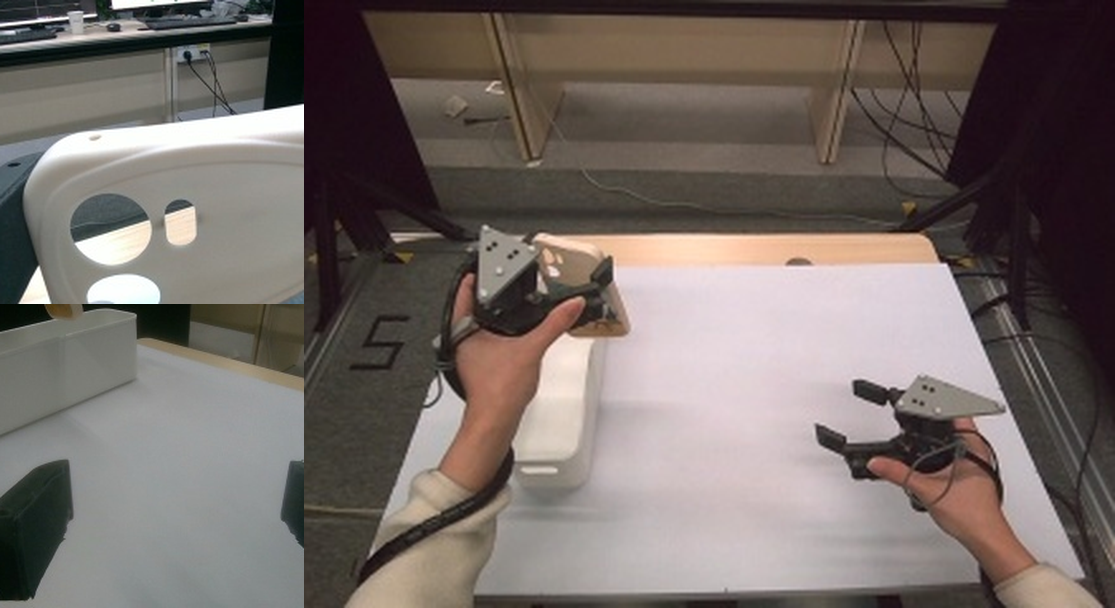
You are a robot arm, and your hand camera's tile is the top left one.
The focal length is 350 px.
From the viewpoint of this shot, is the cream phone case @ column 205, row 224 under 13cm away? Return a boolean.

True

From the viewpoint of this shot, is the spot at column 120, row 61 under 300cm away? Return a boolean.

True

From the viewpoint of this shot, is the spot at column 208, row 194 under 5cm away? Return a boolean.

False

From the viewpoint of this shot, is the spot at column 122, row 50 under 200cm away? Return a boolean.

True

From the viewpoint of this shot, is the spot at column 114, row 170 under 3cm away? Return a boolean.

False

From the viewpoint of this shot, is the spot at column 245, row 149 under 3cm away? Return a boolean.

False

